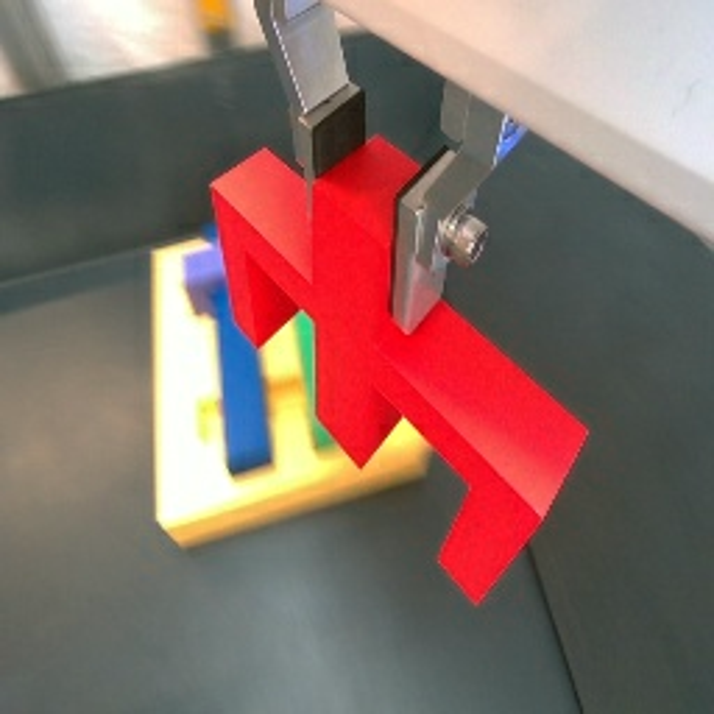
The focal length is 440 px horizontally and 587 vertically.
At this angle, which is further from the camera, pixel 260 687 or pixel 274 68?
pixel 274 68

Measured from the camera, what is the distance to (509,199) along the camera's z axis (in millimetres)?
453

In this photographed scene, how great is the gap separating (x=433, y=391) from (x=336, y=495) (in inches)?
11.27

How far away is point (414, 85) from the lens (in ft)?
1.654

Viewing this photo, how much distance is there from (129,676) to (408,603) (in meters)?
0.236

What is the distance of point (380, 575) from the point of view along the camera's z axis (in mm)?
385

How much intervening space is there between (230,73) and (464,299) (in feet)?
1.017

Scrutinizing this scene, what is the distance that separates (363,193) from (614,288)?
12.61 inches

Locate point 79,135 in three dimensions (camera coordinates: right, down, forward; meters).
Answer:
(-0.283, -0.174, 0.452)

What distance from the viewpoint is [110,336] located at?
0.490 m

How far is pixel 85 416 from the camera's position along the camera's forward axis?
450 mm

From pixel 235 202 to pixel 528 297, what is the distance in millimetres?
329

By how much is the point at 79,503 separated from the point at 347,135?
0.412m

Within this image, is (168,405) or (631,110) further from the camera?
(168,405)

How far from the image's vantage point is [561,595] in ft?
1.178

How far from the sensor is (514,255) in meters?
0.439

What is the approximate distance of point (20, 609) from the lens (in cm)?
37.5

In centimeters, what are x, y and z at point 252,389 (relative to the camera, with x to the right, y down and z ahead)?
(-8.2, 2.1, 36.9)

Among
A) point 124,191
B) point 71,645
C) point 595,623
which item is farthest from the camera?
point 124,191

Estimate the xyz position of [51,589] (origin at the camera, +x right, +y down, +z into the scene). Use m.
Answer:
(-0.263, 0.155, 0.381)

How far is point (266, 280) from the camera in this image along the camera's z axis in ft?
0.668

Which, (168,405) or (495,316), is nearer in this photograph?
(168,405)

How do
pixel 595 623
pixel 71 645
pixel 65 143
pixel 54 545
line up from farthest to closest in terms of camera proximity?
1. pixel 65 143
2. pixel 54 545
3. pixel 71 645
4. pixel 595 623
